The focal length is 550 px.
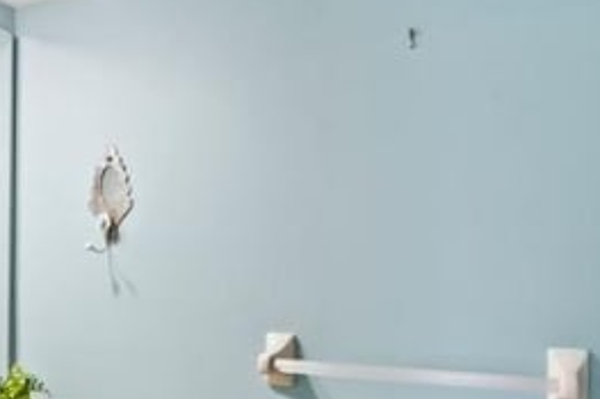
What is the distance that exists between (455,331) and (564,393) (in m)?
0.23

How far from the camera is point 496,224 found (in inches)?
42.8

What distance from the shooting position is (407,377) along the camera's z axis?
1.03m

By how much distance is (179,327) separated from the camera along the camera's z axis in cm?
137

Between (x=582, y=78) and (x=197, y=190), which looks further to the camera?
(x=197, y=190)

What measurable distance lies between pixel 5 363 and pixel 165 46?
0.97 meters

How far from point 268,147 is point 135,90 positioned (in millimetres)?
429

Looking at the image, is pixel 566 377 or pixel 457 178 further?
pixel 457 178

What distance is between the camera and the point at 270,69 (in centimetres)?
135

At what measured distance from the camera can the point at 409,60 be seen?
3.96ft

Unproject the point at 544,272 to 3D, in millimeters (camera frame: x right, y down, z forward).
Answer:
(470, 145, 1032)

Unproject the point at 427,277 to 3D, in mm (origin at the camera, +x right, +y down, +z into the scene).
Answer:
(268, 167, 1128)

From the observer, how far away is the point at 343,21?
128 cm

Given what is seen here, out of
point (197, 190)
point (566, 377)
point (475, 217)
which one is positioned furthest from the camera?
point (197, 190)

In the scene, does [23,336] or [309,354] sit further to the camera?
[23,336]

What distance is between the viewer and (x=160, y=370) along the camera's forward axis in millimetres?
1379

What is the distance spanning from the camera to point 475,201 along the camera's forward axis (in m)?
1.11

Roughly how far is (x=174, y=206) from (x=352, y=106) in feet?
1.69

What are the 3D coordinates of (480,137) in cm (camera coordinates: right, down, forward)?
(36, -12, 112)

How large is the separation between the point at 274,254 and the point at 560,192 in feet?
2.03

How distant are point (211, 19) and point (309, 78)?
325 millimetres

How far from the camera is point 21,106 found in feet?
5.48

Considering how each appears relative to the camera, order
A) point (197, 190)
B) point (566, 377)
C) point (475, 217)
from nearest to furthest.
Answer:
point (566, 377) < point (475, 217) < point (197, 190)
